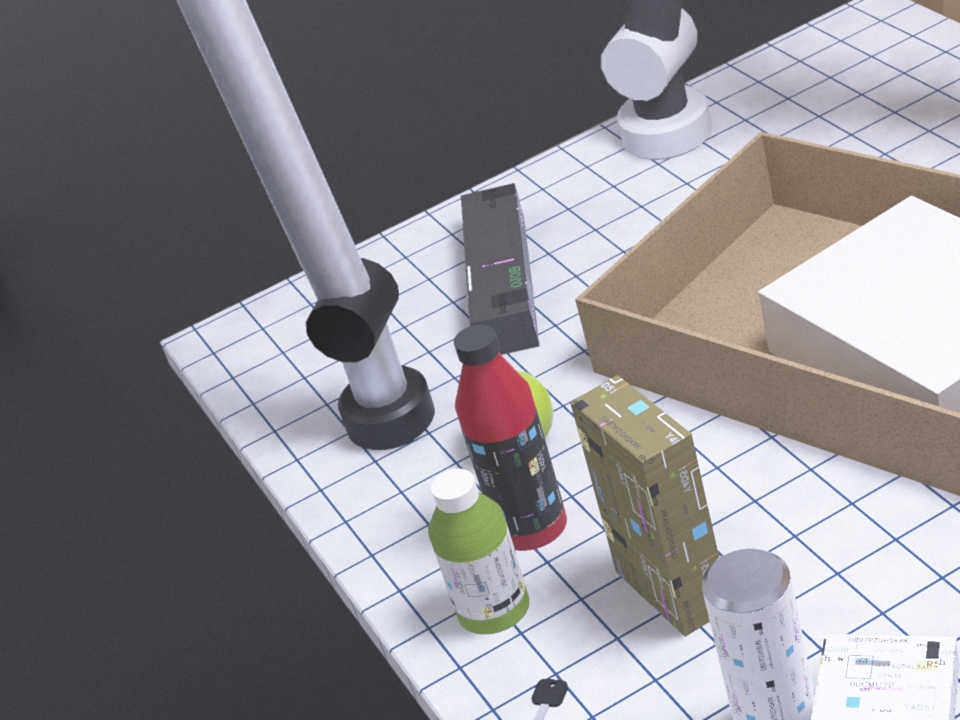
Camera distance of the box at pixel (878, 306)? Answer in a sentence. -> The box at pixel (878, 306) sits about 4.6 ft away.
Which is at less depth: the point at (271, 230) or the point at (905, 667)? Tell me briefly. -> The point at (905, 667), I think.
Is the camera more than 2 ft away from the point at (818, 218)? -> Yes
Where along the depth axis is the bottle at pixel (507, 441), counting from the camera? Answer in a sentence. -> It's about 4.3 ft away.
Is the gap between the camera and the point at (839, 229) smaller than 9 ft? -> Yes
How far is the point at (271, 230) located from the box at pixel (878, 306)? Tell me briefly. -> Estimated: 8.0 ft.
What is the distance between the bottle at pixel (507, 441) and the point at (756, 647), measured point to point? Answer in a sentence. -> That's roughly 0.9 ft.
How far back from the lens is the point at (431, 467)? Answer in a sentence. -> I'd estimate 4.8 ft.
